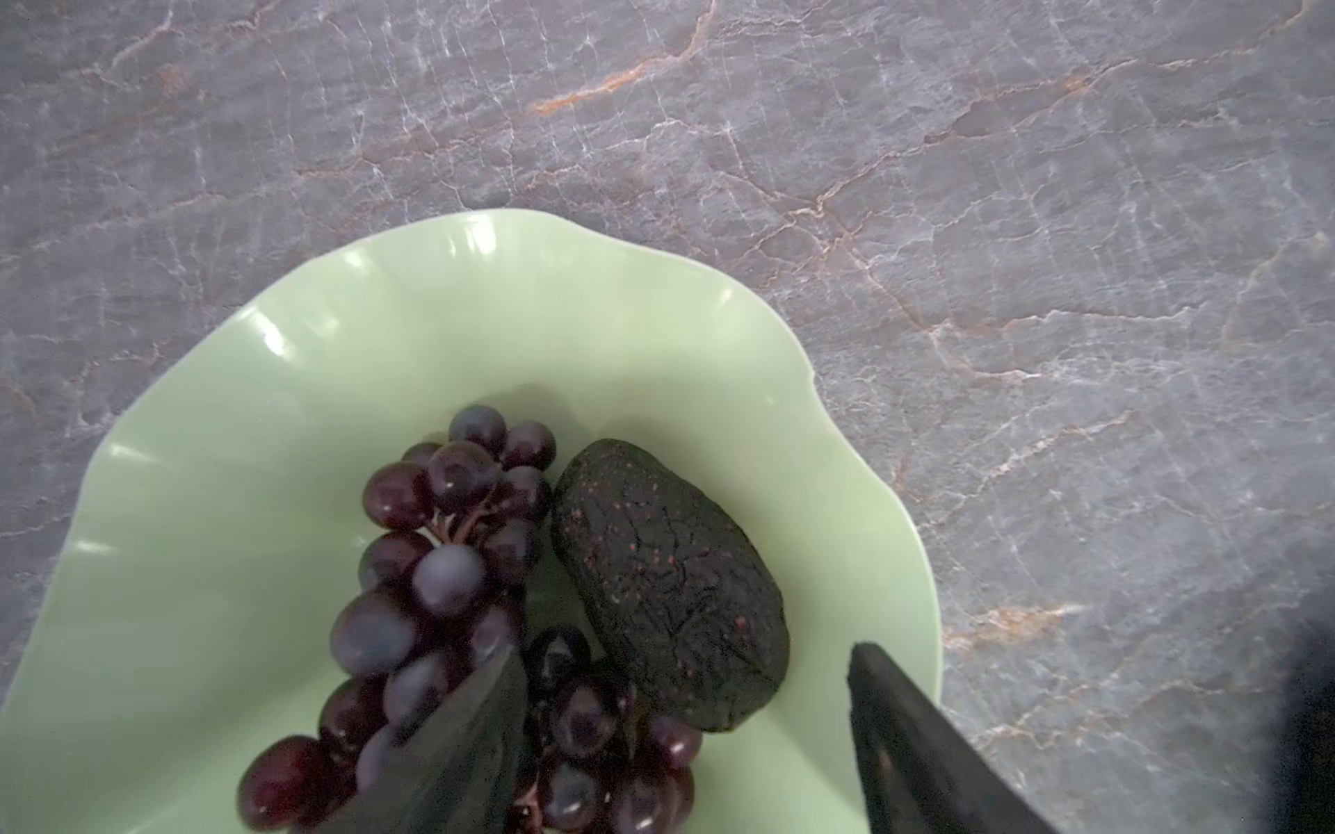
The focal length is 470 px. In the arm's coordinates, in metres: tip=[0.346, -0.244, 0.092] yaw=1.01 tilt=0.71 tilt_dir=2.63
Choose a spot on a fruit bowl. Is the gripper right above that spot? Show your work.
Fruit bowl: pixel (535, 317)
Spot straight below the gripper: (672, 655)
Offset right in the picture ≈ -0.043 m
Offset up in the picture ≈ 0.090 m
Picture right, in the arm's axes = (cos(yaw), sin(yaw)) = (cos(1.01), sin(1.01)) = (0.532, 0.847)
Picture up, in the arm's axes = (-sin(yaw), cos(yaw)) = (-0.847, 0.532)
Move = offset right * picture right + offset up * picture up = -0.043 * (0.532, 0.847) + 0.090 * (-0.847, 0.532) = (-0.099, 0.011) m
Target = tip + move = (0.346, -0.244) + (-0.099, 0.011) = (0.247, -0.233) m
Distance to move = sqrt((-0.099)^2 + 0.011^2) = 0.100 m
Lined up (within 0.02 m)? 0.100 >= 0.02, so no
